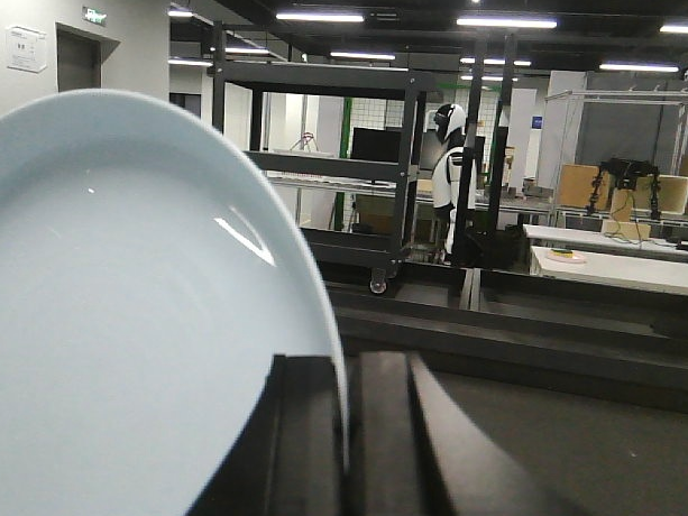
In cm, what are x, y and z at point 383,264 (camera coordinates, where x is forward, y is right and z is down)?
(182.9, 12.9, 2.0)

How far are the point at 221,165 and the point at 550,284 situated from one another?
72.97 inches

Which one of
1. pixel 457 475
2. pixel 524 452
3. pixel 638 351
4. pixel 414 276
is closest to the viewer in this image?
pixel 457 475

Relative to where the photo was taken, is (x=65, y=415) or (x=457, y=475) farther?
(x=65, y=415)

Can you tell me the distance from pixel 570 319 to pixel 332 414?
164.3 centimetres

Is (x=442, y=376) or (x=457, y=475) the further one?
(x=442, y=376)

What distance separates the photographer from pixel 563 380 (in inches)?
40.01

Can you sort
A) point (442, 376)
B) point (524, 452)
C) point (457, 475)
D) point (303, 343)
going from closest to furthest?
1. point (457, 475)
2. point (303, 343)
3. point (524, 452)
4. point (442, 376)

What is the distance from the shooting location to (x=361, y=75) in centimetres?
174.2

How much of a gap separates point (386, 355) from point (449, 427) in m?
0.02

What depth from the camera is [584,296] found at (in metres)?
1.84

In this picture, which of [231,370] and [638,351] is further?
[638,351]

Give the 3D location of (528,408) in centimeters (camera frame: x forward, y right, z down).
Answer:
(94.7, 30.8, 25.3)

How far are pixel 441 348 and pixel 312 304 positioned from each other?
3.141 feet

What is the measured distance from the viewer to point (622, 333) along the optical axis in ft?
4.00

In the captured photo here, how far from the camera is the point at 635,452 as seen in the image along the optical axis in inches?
32.71

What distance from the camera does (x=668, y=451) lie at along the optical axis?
83.8 cm

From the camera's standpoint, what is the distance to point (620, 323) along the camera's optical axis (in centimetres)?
159.6

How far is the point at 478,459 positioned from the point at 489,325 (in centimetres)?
133.3

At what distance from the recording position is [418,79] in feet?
5.54

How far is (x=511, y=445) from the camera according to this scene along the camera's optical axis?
0.83 meters

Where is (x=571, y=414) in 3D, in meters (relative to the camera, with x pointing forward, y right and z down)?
(0.939, 0.377, 0.259)

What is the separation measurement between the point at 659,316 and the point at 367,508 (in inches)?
75.03
